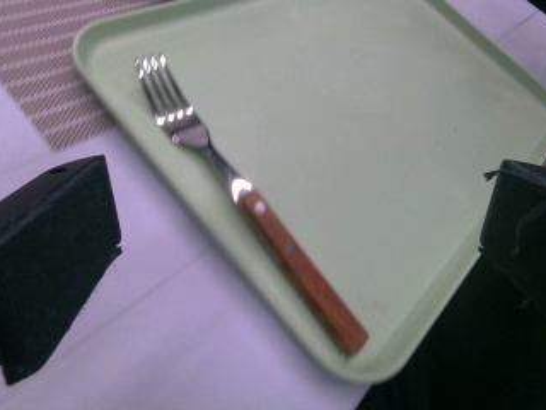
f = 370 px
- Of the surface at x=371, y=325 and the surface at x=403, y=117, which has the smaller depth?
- the surface at x=371, y=325
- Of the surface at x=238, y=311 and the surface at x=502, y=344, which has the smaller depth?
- the surface at x=238, y=311
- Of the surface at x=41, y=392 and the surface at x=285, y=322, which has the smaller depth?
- the surface at x=41, y=392
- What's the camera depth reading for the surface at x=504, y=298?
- 24.3 centimeters
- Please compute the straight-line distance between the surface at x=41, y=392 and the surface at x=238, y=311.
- 8.6 centimeters
